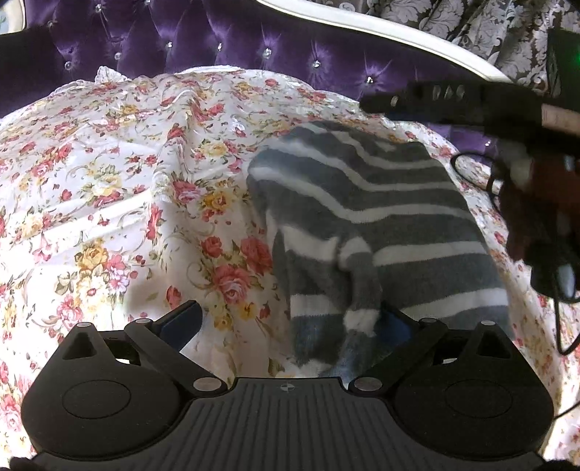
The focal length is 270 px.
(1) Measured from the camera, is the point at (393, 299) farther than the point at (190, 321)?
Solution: yes
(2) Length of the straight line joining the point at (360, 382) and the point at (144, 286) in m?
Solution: about 0.135m
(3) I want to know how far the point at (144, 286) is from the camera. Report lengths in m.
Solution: about 0.144m
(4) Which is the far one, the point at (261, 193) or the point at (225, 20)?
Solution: the point at (225, 20)
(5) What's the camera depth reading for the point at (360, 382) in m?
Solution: about 0.061m
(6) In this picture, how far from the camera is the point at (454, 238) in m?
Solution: about 0.158m
